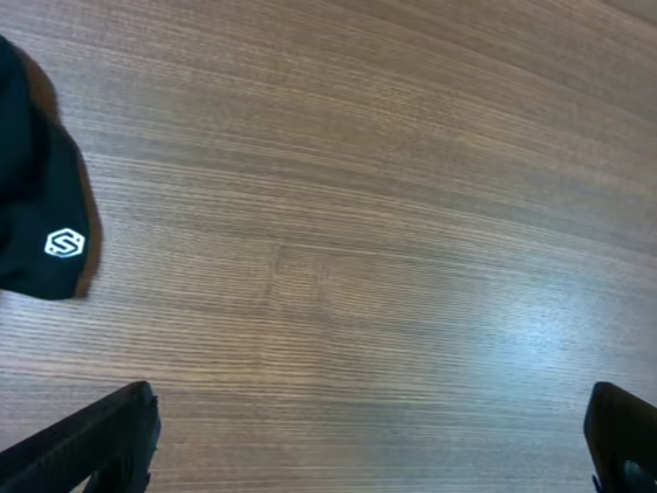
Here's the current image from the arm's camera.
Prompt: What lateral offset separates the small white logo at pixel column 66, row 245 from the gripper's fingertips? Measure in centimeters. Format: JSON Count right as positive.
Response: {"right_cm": -17.7}

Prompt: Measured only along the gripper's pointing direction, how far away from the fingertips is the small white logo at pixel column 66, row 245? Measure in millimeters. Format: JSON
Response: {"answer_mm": 156}

